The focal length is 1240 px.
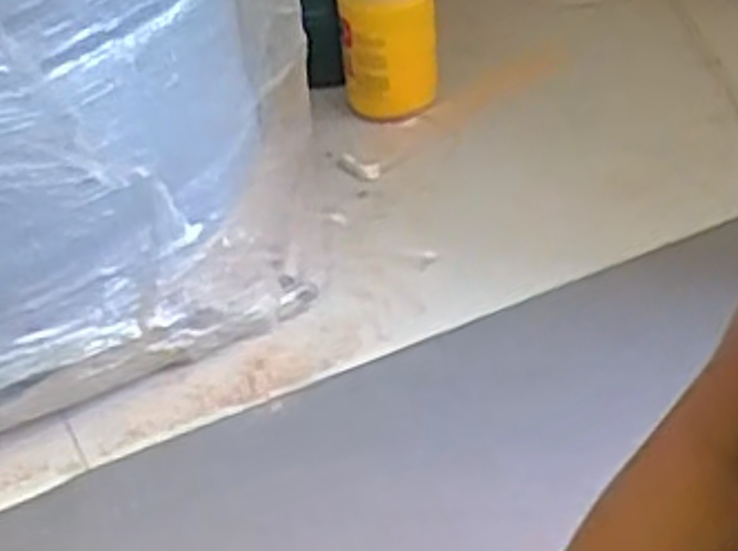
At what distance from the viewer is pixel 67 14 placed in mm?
716

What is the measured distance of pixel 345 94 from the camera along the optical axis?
1220mm

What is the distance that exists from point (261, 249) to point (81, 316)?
0.172 metres

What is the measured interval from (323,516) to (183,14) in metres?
0.347

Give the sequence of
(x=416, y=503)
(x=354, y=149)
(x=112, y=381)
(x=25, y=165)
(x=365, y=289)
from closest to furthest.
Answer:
(x=25, y=165), (x=416, y=503), (x=112, y=381), (x=365, y=289), (x=354, y=149)

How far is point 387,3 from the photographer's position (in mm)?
1165

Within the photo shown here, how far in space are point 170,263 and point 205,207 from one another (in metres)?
0.049

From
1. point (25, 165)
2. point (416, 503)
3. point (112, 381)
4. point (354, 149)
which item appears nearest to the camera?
point (25, 165)

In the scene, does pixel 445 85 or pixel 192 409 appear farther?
pixel 445 85

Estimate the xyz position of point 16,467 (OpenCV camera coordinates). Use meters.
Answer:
(-0.254, 0.138, 0.909)

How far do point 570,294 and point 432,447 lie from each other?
210 millimetres

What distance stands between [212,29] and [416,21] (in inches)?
13.92

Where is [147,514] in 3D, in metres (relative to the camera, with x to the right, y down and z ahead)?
(-0.151, 0.162, 0.859)

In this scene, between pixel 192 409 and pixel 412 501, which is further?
pixel 192 409

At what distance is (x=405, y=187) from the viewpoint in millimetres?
1148

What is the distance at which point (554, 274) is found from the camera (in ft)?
3.431

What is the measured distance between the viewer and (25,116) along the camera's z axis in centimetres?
73.5

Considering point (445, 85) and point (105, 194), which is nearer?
point (105, 194)

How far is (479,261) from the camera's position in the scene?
1064 millimetres

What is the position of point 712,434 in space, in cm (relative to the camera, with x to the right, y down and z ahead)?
(12.3, 5.7, 44.6)

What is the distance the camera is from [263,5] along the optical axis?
935mm

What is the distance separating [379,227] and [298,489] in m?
0.308

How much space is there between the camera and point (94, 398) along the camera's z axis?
939 millimetres
